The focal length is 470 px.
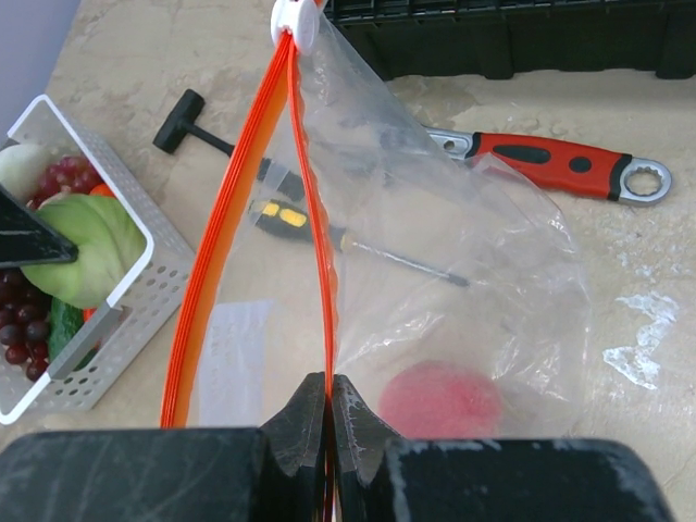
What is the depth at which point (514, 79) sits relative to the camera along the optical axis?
1.253 ft

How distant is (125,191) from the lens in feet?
1.420

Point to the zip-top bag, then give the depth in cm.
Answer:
(454, 272), 35.4 cm

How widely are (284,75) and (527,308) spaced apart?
0.247 m

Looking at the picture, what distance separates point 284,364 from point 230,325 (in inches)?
2.79

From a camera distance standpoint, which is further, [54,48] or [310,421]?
[54,48]

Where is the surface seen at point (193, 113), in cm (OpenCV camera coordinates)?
(-17.0, -16.1, 51.1)

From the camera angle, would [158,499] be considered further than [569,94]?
No

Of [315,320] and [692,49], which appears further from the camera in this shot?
[315,320]

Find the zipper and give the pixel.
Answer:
(240, 195)

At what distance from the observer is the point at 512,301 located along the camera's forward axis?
1.091 ft

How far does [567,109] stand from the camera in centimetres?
35.8

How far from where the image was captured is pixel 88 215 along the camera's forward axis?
0.399 metres

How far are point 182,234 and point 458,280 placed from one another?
0.286 meters

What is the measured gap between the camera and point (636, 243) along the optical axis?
314mm

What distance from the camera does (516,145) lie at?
351mm

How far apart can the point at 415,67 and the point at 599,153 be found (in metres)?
0.167

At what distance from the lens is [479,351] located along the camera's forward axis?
0.334 m

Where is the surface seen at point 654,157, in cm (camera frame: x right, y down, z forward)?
(20.8, -7.1, 32.5)
